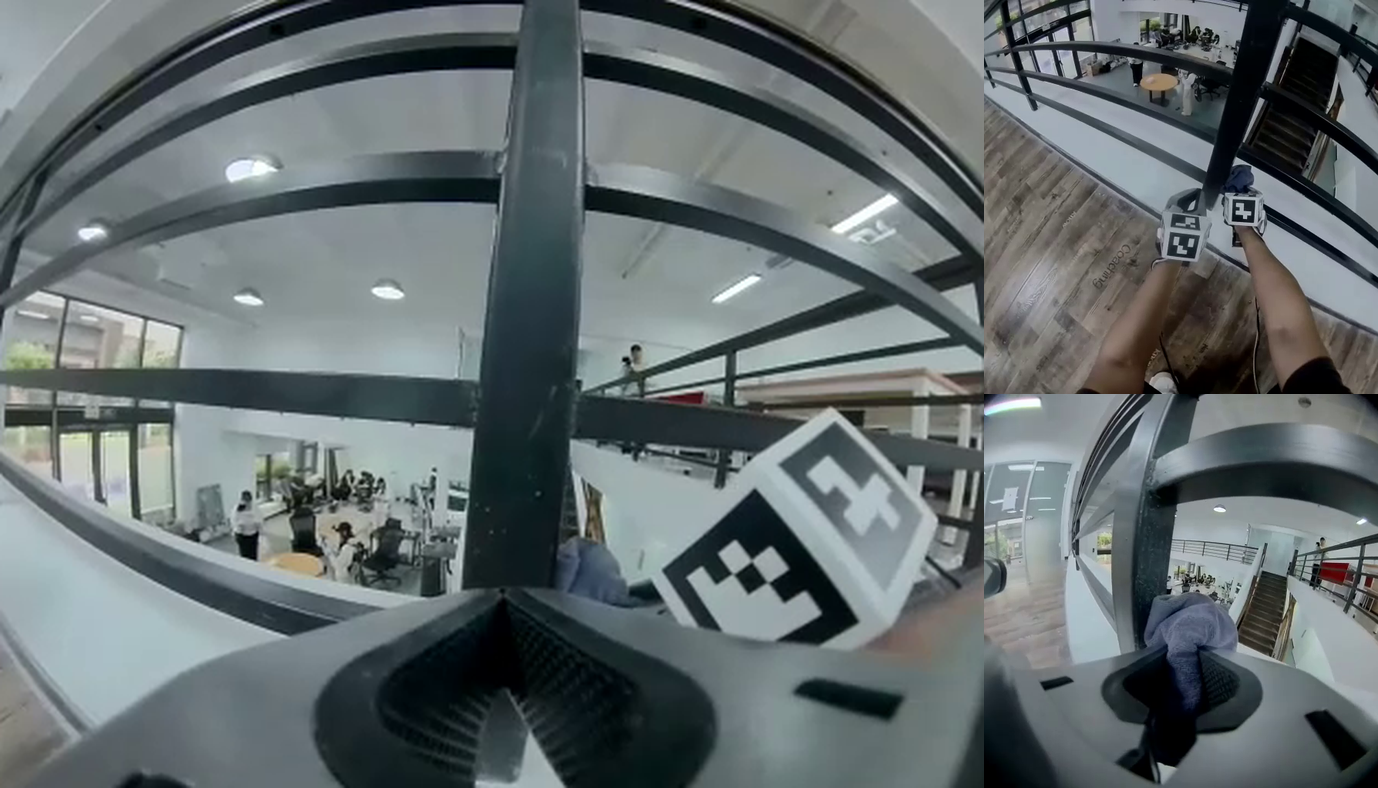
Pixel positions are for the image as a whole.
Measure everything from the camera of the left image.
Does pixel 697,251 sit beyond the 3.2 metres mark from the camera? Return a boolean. true
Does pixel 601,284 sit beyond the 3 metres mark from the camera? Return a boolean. true
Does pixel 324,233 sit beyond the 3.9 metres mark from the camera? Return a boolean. true
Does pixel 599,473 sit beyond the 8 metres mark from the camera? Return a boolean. false
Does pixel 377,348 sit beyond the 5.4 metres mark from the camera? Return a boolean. true
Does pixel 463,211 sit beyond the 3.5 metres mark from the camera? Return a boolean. true
